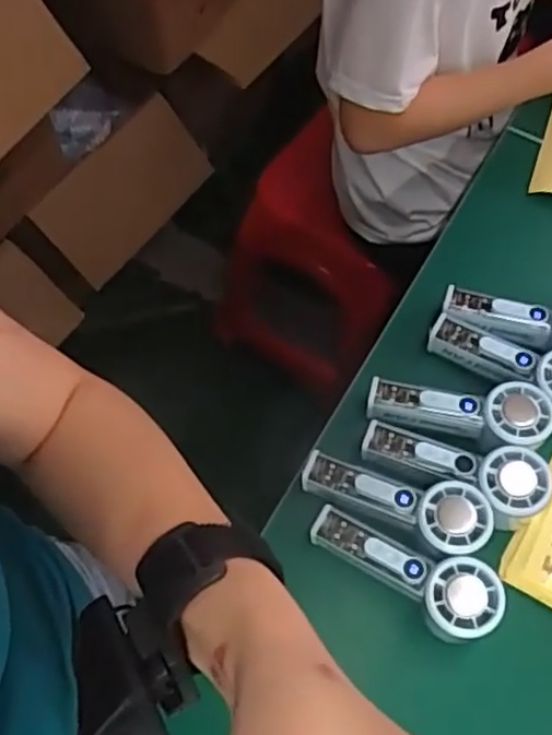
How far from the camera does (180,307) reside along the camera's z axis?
1534 mm

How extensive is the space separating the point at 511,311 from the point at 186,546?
1.541 feet

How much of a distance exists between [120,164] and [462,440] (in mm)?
928

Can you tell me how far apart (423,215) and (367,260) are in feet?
0.50

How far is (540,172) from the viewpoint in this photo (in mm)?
766

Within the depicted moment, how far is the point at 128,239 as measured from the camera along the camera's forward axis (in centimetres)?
131.9

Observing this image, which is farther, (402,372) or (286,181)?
(286,181)

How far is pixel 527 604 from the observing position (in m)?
0.58

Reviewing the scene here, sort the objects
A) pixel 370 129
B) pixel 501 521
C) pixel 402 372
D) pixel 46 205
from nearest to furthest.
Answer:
pixel 501 521, pixel 402 372, pixel 370 129, pixel 46 205

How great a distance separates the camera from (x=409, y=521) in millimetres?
572

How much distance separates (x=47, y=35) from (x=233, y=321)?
2.100 feet

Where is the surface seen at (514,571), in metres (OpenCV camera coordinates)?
(0.196, 0.168, 0.582)

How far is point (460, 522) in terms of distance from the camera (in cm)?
55.2

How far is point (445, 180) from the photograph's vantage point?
90.3 cm

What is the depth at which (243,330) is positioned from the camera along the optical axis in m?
1.41

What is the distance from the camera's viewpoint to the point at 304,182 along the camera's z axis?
103.6 cm

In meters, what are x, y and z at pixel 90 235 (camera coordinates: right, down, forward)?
(-0.334, -0.238, 1.298)

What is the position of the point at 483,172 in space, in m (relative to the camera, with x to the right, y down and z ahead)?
(0.238, -0.224, 0.815)

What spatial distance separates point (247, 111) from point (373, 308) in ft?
2.37

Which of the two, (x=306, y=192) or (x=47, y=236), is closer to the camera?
(x=306, y=192)

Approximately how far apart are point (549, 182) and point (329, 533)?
1.513ft

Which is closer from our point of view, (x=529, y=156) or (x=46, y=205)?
(x=529, y=156)

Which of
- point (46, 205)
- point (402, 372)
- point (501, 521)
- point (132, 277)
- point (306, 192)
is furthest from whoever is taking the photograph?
point (132, 277)
